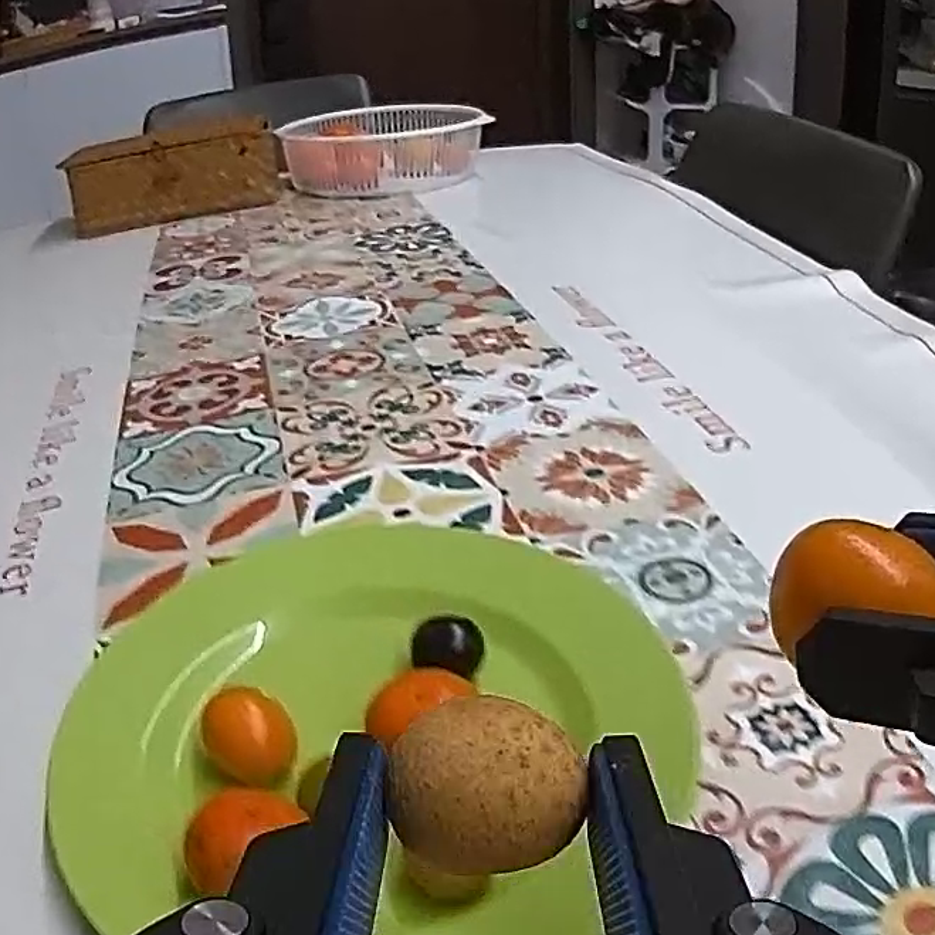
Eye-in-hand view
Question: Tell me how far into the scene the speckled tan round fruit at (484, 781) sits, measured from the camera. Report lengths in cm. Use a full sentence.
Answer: The camera sees the speckled tan round fruit at (484, 781) at a depth of 11.1 cm.

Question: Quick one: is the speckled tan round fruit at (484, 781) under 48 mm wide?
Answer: Yes.

